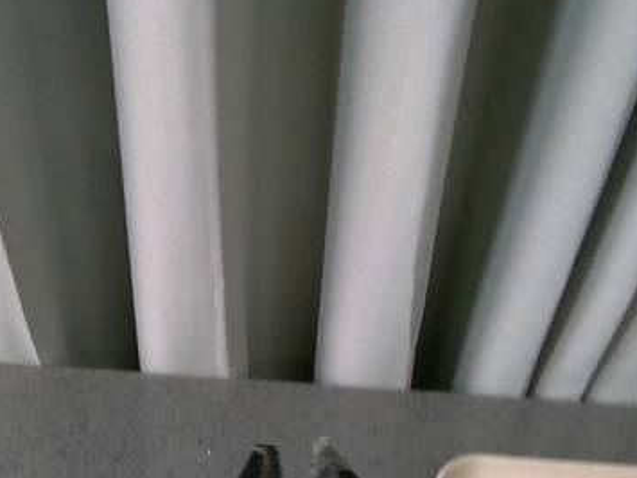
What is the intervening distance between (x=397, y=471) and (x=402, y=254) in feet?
0.45

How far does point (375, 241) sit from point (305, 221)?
2.16 inches

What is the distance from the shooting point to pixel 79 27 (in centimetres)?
42.1

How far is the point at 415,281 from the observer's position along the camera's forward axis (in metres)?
0.47

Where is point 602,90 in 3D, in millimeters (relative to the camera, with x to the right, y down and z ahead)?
(143, -74, 396)

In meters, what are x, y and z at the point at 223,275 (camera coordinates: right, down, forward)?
(-0.062, 0.024, 0.462)

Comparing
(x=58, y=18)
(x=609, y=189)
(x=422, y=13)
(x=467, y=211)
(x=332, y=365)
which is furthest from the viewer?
(x=332, y=365)

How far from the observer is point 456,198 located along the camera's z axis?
1.586 feet

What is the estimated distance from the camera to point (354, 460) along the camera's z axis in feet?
1.50

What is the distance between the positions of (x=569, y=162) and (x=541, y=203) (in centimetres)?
3.0

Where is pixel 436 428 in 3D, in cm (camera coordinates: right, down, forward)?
(8.0, 13.0, 49.3)

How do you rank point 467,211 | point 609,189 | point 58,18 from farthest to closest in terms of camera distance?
point 467,211 → point 609,189 → point 58,18

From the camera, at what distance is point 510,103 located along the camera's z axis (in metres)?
0.44

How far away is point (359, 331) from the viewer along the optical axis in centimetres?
50.1

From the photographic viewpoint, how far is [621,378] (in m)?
0.52

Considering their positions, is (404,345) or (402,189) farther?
(404,345)

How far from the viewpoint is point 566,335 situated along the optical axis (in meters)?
0.50

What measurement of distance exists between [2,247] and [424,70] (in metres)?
0.28

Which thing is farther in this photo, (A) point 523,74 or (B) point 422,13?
(A) point 523,74

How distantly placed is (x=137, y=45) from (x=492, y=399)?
0.34 metres

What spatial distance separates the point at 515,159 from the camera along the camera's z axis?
0.45m

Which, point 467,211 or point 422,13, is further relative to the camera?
point 467,211

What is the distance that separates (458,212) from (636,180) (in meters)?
0.10
